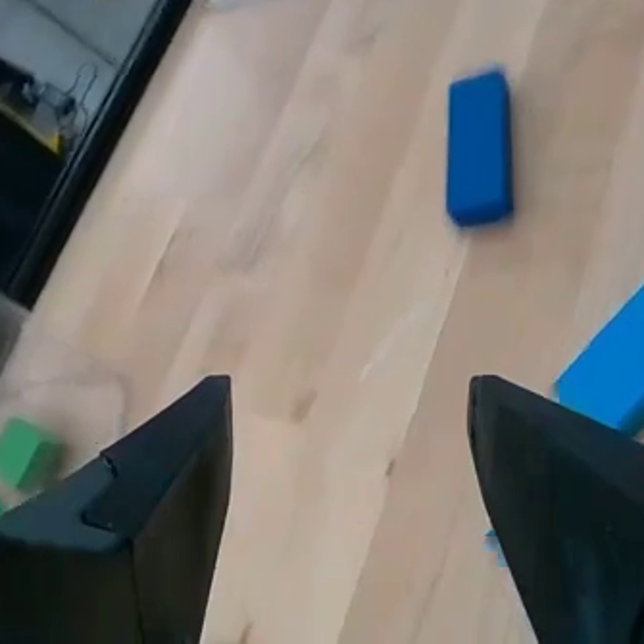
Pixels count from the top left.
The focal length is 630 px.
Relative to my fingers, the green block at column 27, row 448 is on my left.
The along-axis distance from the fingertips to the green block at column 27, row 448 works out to 18.6 centimeters.
